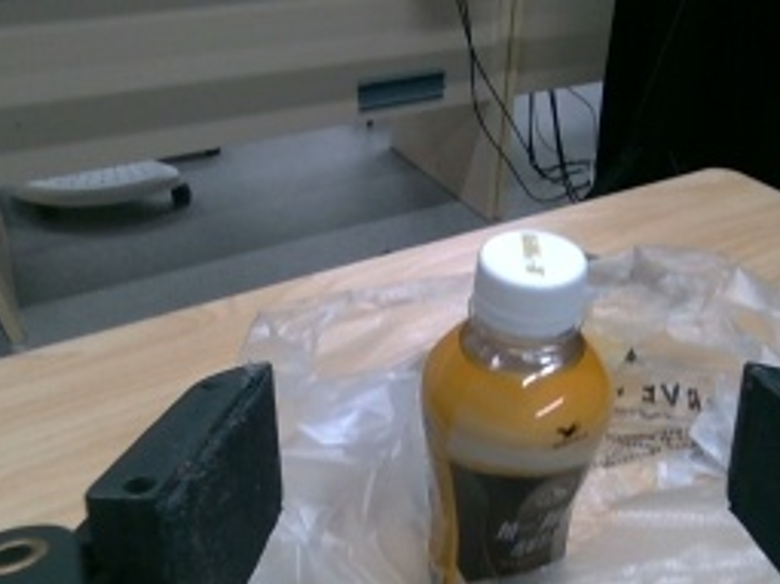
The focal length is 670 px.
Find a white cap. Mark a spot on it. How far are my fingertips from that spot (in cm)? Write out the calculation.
Where the fingertips would meet: pixel (491, 411), depth ≈ 11.4 cm
White cap: pixel (530, 273), depth ≈ 17.0 cm
Ahead = object depth − fingertip depth = 17.0 − 11.4 = 5.6 cm
Right of the fingertips ≈ 1.5 cm
Down from the fingertips ≈ -3.1 cm
Straight-line distance = √(ahead² + right² + down²) = √(5.6² + 1.5² + (-3.1)²) = 6.6 cm
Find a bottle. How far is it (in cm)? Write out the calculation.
Location: (518, 399)
Edge pixels: (423, 415), (609, 406)
Size in the image = √((609 − 423)² + (415 − 406)²) = 186 px
Physical size ≈ 5.4 cm
Depth = focal length × physical size / size in the image = 670 × 5.4 / 186 = 19.5 cm
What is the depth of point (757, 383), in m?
0.093
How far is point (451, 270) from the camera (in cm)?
48.8
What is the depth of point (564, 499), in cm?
20.6
